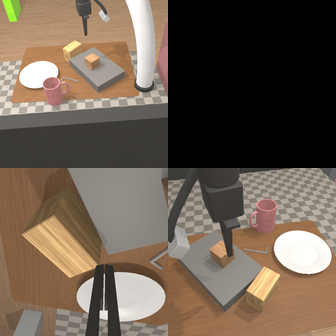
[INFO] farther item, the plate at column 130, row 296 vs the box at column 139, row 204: The plate.
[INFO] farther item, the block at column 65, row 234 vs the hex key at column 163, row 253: The hex key.
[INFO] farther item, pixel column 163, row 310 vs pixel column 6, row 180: Pixel column 163, row 310.
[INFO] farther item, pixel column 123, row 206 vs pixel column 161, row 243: Pixel column 161, row 243.
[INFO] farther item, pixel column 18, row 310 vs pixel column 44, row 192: Pixel column 18, row 310.
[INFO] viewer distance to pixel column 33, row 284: 16.6 in.
